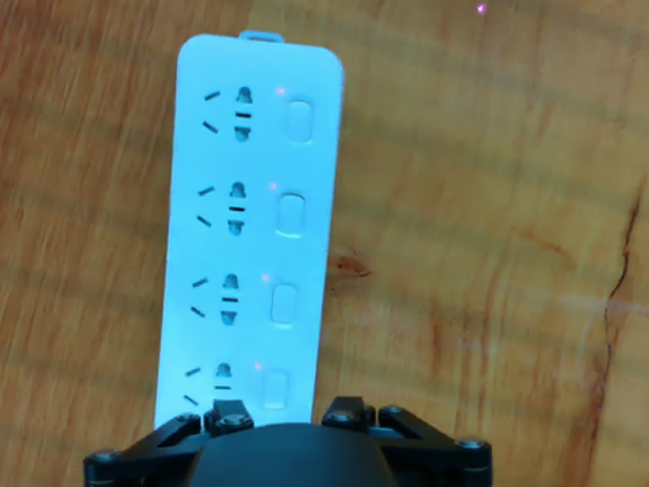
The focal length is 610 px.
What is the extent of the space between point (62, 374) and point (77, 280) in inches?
1.95

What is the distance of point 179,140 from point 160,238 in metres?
0.058

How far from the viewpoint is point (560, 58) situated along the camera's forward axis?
0.320 meters

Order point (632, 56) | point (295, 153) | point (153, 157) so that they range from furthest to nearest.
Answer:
point (632, 56) > point (153, 157) > point (295, 153)

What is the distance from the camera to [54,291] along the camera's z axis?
303mm

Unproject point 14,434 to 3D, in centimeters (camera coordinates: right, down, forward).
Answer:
(-16.1, 9.9, 30.8)

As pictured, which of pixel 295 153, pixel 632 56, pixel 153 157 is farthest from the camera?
pixel 632 56

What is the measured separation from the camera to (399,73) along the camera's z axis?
31.1 centimetres

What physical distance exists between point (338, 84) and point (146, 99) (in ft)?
0.313

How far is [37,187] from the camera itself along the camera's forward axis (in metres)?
0.296

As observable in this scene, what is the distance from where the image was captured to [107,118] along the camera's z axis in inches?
11.68

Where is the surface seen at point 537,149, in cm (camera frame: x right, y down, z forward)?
(11.0, -4.8, 32.4)

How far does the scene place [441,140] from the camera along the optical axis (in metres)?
0.318

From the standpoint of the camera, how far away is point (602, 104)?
325 mm

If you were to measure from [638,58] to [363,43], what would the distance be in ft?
0.469

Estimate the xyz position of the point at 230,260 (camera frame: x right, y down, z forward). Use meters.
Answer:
(-0.044, 0.008, 0.282)

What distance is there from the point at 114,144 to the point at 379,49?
0.140 metres

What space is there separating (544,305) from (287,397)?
0.481ft

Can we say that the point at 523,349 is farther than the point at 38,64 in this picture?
Yes

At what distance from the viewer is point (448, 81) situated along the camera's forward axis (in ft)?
1.032

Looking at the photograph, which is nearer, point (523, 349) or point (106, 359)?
point (106, 359)

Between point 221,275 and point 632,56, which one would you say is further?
point 632,56

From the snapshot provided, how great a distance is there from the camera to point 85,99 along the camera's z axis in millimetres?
295
